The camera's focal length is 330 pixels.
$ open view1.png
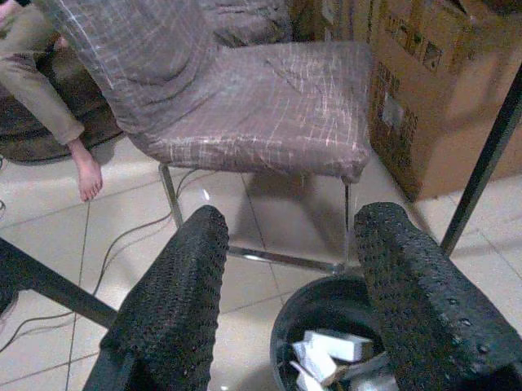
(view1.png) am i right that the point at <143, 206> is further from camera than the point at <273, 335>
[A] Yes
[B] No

A

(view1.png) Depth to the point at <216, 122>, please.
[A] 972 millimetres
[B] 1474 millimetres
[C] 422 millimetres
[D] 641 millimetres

D

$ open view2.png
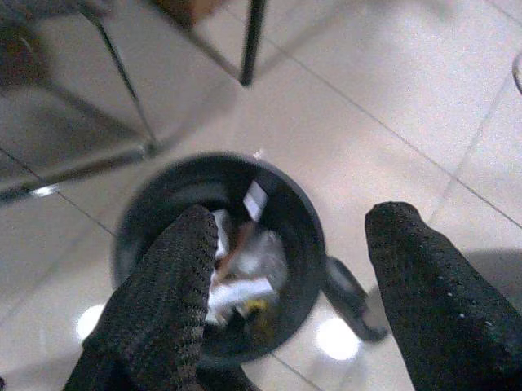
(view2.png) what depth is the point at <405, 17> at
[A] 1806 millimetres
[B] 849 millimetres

B

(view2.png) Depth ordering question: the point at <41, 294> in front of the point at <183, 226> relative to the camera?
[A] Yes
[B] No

B

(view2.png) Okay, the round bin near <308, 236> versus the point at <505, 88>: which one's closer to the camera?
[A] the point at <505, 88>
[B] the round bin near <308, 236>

B

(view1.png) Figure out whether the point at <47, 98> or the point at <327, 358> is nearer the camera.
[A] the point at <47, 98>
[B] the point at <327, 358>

B

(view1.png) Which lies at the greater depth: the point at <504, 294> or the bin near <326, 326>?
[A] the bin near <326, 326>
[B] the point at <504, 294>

B

